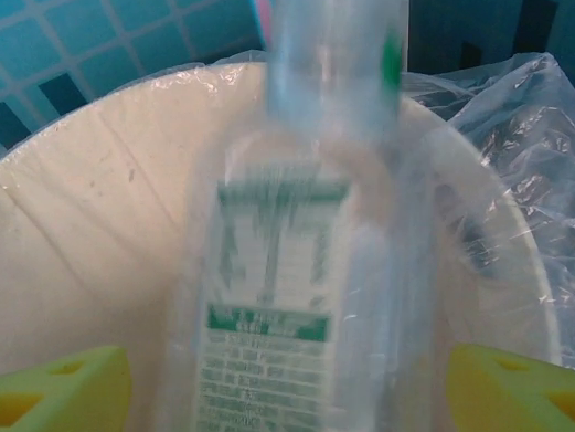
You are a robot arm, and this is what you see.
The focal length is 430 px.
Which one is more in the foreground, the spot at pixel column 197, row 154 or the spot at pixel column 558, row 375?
spot at pixel column 558, row 375

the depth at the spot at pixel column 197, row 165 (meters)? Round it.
0.28

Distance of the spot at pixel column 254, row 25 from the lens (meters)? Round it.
0.31

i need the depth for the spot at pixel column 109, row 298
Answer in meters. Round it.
0.29

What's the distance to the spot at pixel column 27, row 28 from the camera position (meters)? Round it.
0.25

